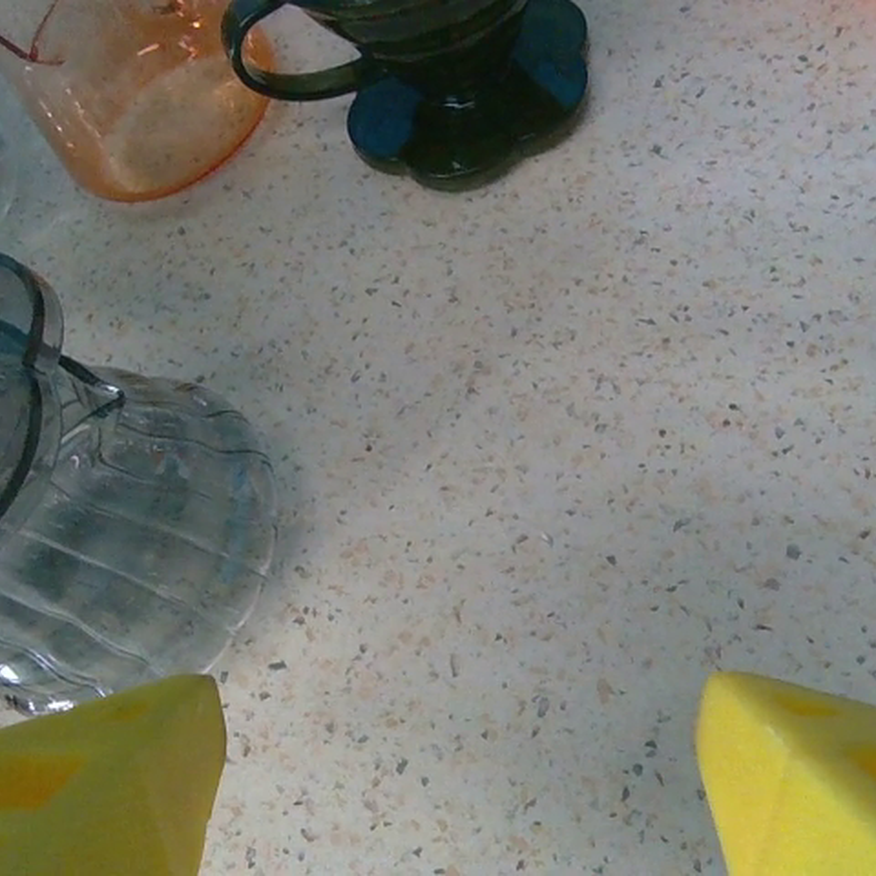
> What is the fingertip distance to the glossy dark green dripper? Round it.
Around 21cm
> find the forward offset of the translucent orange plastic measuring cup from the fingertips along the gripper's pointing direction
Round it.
Around 31cm
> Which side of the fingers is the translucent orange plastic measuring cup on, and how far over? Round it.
Left: 15cm
